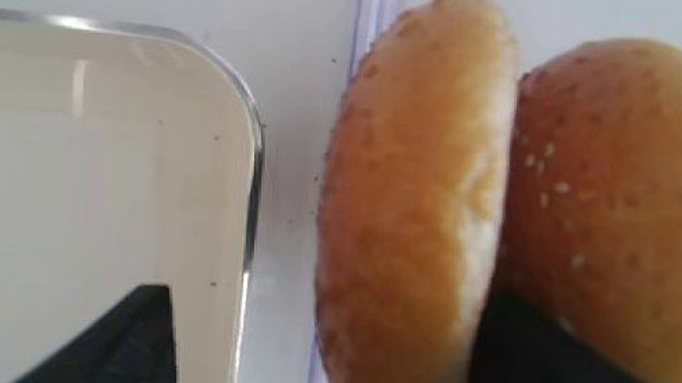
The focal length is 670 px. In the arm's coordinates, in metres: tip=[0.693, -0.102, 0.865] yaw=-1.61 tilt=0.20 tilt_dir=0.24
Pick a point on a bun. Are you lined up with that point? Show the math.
Bun: at (410, 212)
Where the gripper would land: (322, 329)
Error right in the picture ≈ 0.013 m
Error up in the picture ≈ 0.027 m
Picture right, in the arm's axes = (cos(yaw), sin(yaw)) = (cos(-1.61), sin(-1.61)) = (-0.039, -0.999)
Picture up, in the arm's axes = (-sin(yaw), cos(yaw)) = (0.999, -0.039)
Move = error right · picture right + error up · picture up = 0.013 · (-0.039, -0.999) + 0.027 · (0.999, -0.039) = (0.026, -0.014) m
Target = tip + move = (0.693, -0.102) + (0.026, -0.014) = (0.719, -0.116) m
Distance to move = √(0.026² + (-0.014)²) = 0.030 m
Lined up (within 0.02 m)? 0.030 ≥ 0.02, so no
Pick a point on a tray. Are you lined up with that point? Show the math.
Tray: at (73, 159)
Where the gripper would land: (322, 329)
Error right in the picture ≈ -0.075 m
Error up in the picture ≈ 0.020 m
Picture right, in the arm's axes = (cos(yaw), sin(yaw)) = (cos(-1.61), sin(-1.61)) = (-0.039, -0.999)
Picture up, in the arm's axes = (-sin(yaw), cos(yaw)) = (0.999, -0.039)
Move = error right · picture right + error up · picture up = -0.075 · (-0.039, -0.999) + 0.020 · (0.999, -0.039) = (0.023, 0.074) m
Target = tip + move = (0.693, -0.102) + (0.023, 0.074) = (0.716, -0.028) m
Distance to move = √(0.023² + 0.074²) = 0.077 m
Lined up (within 0.02 m)? 0.077 ≥ 0.02, so no
